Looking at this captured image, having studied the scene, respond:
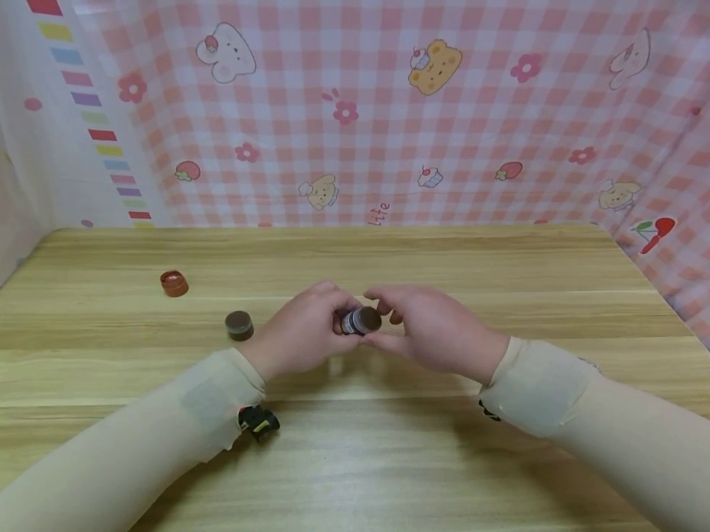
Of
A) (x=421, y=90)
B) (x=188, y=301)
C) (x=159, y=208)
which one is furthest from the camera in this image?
(x=159, y=208)

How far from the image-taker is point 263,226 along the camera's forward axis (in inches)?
26.30

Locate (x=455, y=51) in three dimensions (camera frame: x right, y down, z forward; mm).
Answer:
(123, -292, 456)

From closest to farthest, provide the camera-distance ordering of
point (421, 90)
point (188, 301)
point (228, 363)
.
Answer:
point (228, 363), point (421, 90), point (188, 301)

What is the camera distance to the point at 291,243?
0.644 meters

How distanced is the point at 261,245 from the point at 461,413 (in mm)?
421

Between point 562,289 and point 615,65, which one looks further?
point 562,289

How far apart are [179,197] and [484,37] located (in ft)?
1.673

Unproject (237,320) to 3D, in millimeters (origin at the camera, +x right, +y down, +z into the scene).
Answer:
(-155, 79, 480)

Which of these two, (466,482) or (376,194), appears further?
(376,194)

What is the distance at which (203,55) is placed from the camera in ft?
1.475

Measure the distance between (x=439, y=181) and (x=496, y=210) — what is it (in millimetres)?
135

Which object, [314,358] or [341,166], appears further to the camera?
[341,166]

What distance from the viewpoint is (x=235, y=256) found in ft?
2.028

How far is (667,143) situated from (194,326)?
72.1 centimetres

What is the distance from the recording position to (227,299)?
1.801 ft

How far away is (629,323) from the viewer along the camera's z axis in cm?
54.1

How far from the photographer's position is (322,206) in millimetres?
641

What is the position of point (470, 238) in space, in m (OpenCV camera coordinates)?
(0.209, -0.055, 0.674)

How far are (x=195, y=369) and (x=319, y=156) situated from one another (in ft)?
1.252

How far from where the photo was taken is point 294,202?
630 millimetres

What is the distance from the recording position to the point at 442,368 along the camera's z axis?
34.5 centimetres

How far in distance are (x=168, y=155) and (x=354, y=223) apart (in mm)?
320
